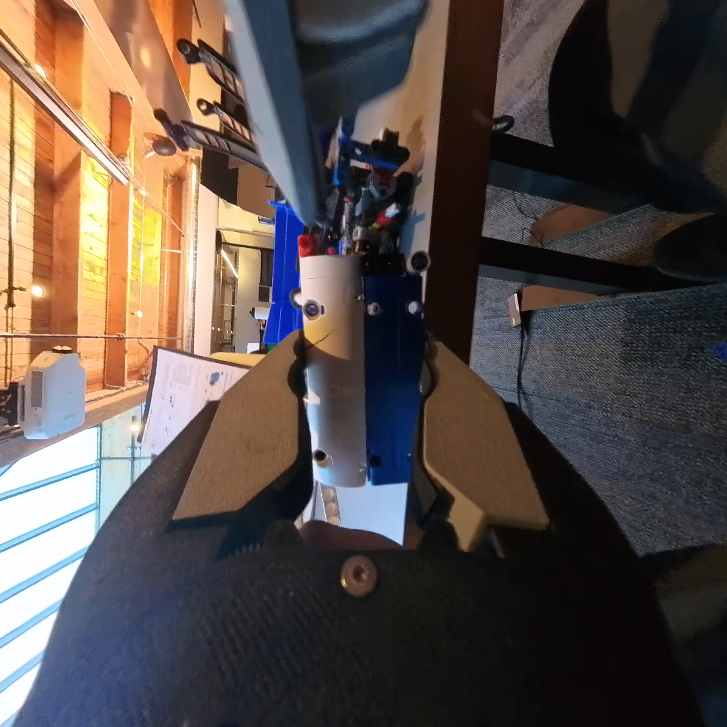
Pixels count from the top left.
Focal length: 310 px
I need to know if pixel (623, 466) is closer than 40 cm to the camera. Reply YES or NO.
NO.
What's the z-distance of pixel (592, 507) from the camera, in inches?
Looks like 2.5 in.
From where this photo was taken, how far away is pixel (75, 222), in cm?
Around 376.6 cm.
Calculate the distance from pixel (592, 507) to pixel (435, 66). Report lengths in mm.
221 mm or so.
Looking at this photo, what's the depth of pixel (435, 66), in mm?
It's about 169 mm away.
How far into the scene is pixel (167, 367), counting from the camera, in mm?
Depth: 841 mm.
